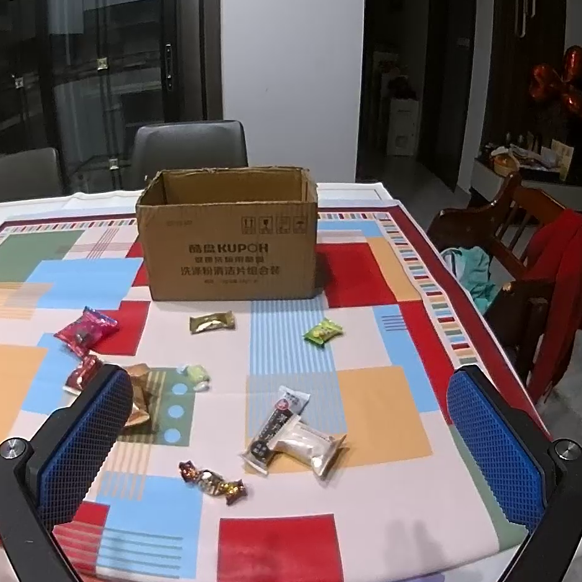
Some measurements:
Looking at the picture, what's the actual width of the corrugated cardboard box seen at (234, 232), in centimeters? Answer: approximately 23.0cm
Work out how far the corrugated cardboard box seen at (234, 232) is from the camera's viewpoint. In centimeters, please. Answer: approximately 48.0cm
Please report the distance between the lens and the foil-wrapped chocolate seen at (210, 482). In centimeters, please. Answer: approximately 28.6cm
